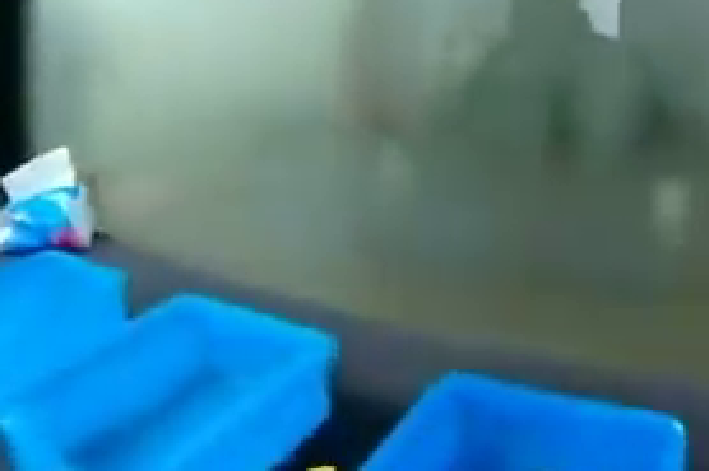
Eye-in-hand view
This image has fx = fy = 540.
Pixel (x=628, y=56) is 21.8 centimeters above the table.
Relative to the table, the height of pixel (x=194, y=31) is 23.7 centimeters.
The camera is 19.6 centimeters above the table.
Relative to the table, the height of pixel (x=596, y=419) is 4.9 centimeters.
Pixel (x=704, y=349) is 1.8 centimeters above the table.
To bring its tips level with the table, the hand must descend 10.9 centimeters.
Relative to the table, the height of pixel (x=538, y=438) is 3.5 centimeters.
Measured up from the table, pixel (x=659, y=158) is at 15.2 centimeters.
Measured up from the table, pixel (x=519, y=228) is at 8.8 centimeters.
